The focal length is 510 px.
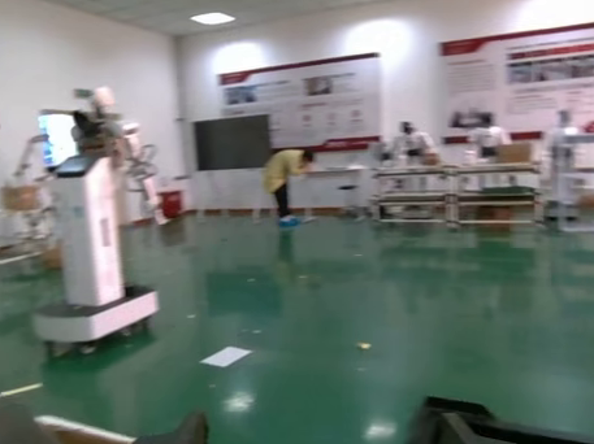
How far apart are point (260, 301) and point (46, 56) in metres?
4.61

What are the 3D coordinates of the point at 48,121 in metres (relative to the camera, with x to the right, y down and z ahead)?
(-2.979, -1.209, 6.081)

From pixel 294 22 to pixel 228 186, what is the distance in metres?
2.54

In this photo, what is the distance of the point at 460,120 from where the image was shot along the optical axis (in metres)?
6.55

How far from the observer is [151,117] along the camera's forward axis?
759.6 cm

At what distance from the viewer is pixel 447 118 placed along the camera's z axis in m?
6.62

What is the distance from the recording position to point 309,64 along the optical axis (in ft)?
23.74

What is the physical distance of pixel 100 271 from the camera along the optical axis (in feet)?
9.94

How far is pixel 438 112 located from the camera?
665.8 cm

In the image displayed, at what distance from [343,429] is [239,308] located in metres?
1.73

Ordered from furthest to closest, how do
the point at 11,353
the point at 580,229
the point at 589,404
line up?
the point at 580,229
the point at 11,353
the point at 589,404

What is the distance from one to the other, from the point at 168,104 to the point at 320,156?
2.57m

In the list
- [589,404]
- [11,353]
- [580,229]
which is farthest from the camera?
[580,229]

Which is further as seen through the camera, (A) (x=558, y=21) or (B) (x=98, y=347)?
(A) (x=558, y=21)

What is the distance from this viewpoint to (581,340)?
108.38 inches

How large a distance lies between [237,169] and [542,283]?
4.75 m

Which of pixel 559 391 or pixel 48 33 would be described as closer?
pixel 559 391

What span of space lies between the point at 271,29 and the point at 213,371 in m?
6.00

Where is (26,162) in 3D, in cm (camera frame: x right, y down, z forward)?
(-314.4, -68.8, 588.3)

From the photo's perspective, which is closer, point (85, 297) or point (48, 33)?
point (85, 297)

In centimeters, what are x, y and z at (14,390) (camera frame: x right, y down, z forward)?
(-143.5, 85.7, 255.1)

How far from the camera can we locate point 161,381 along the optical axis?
258.5 cm

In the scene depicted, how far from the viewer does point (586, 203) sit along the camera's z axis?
225.98 inches
